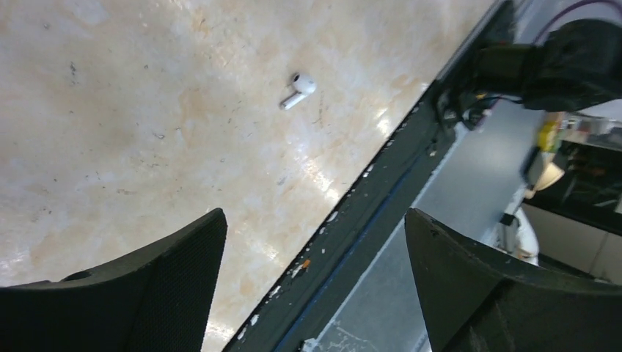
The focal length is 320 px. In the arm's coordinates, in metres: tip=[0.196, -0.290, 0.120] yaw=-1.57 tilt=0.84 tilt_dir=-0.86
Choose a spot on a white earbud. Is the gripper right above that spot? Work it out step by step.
White earbud: pixel (303, 83)
Going straight down, the gripper lands at: (218, 162)
Gap right in the picture ~ 0.067 m
Gap up in the picture ~ 0.052 m
Picture right, in the arm's axes = (cos(yaw), sin(yaw)) = (cos(-1.57), sin(-1.57)) = (0.001, -1.000)
Picture up, in the arm's axes = (-sin(yaw), cos(yaw)) = (1.000, 0.001)
Move = gap right * picture right + gap up * picture up = 0.067 * (0.001, -1.000) + 0.052 * (1.000, 0.001) = (0.052, -0.067) m
Goal = tip + move = (0.196, -0.290) + (0.052, -0.067) = (0.248, -0.357) m
Length of the move = sqrt(0.052**2 + (-0.067)**2) = 0.085 m
Lined up (within 0.02 m)? 0.085 >= 0.02, so no
